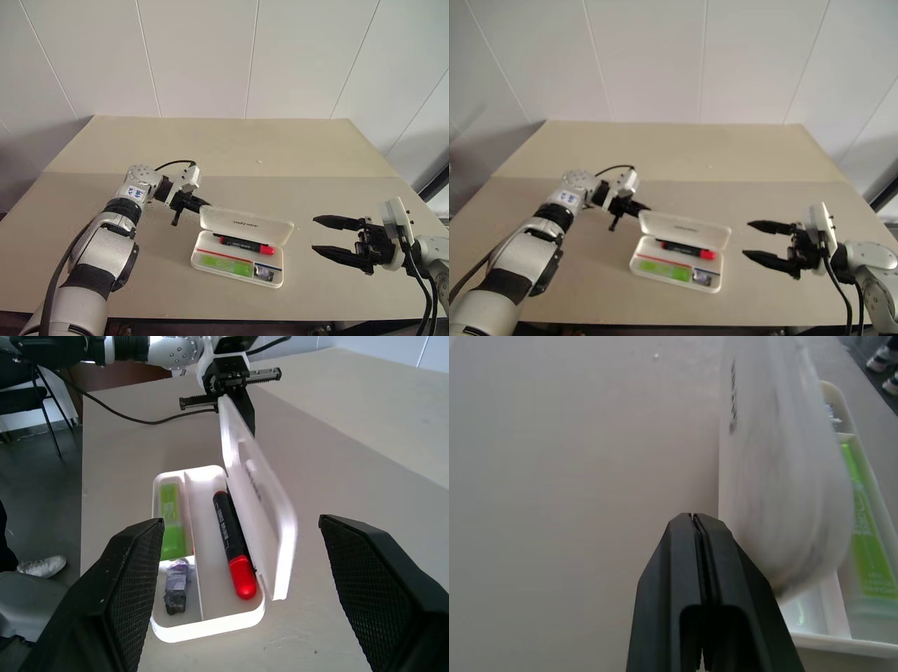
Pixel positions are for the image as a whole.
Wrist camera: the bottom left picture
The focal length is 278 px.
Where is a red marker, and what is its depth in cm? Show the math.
Pixel: (230, 539)
Endpoints: (224, 547), (244, 542)
Span in the image = √((244 − 224)² + (547 − 542)²) = 21 px
Actual span ≈ 1.8 cm
Distance = focal length × actual span ÷ span in the image = 278 × 1.8 ÷ 21 = 23.8 cm
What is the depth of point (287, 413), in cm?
50.9
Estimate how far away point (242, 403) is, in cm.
30.9
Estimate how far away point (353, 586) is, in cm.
7.9
